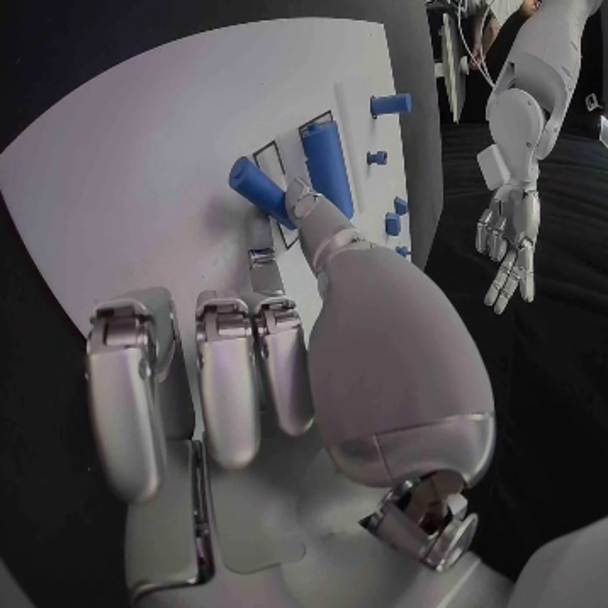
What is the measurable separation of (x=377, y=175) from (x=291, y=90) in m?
0.144

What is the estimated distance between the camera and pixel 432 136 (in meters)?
0.456

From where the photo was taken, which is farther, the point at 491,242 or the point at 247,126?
the point at 491,242

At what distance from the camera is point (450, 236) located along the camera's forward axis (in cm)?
96.3

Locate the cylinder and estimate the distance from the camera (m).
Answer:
[321,158], 0.136 m

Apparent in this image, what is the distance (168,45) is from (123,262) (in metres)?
0.092

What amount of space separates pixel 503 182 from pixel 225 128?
0.326 m

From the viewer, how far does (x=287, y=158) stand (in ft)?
0.478

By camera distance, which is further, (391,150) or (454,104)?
(454,104)

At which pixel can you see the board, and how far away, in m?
(138,165), 0.083 m

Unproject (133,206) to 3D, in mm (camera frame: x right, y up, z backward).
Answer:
(-81, 34, -86)

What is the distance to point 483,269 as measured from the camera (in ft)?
2.622

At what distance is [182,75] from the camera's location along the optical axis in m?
0.084

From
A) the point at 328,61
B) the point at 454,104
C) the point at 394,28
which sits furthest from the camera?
the point at 454,104

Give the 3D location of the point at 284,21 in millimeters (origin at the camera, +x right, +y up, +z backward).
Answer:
(-18, 164, -114)

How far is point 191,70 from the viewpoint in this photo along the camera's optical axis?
3.40 inches

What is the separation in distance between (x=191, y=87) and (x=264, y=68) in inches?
2.11

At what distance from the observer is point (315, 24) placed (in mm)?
132

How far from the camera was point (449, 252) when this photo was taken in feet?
3.010
